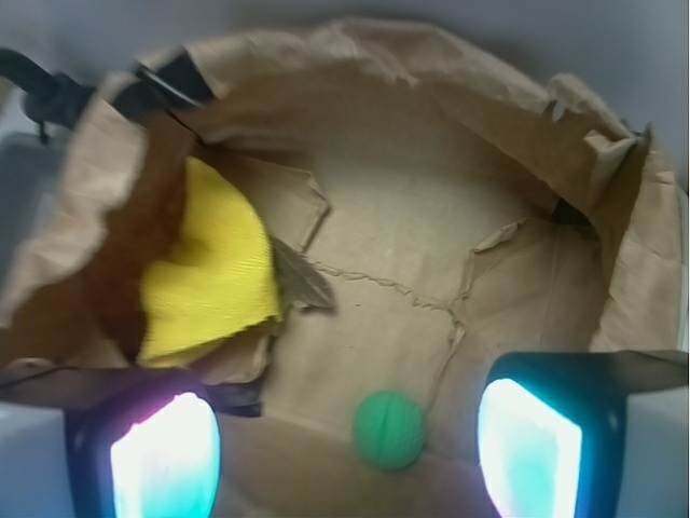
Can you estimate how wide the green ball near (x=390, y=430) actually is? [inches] 1.5 in
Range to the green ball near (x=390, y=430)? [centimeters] 18.0 cm
